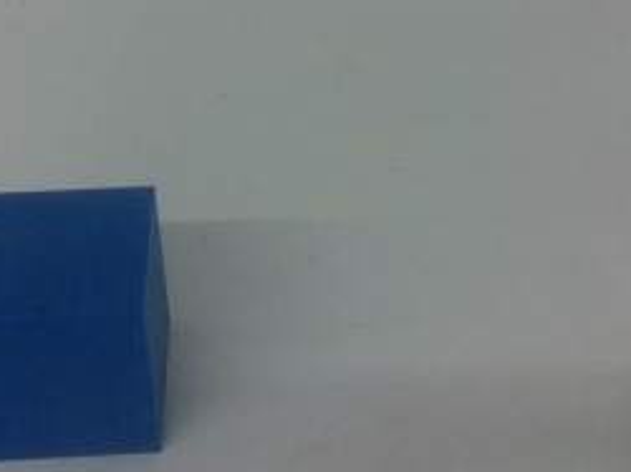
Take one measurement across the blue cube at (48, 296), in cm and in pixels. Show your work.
Real size ≈ 6.8 cm
Endpoints: (43, 191), (57, 456)
Apparent size = √((57 − 43)² + (456 − 191)²) = 265 px
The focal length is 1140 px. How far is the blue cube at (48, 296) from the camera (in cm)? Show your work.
Depth = focal length × real size / apparent size = 1140 × 6.8 / 265 = 29.3 cm
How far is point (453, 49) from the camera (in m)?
0.464
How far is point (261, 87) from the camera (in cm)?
44.7
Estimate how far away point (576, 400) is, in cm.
30.6
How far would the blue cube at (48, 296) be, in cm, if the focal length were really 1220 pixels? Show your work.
Depth = focal length × real size / apparent size = 1220 × 6.8 / 265 = 31.3 cm
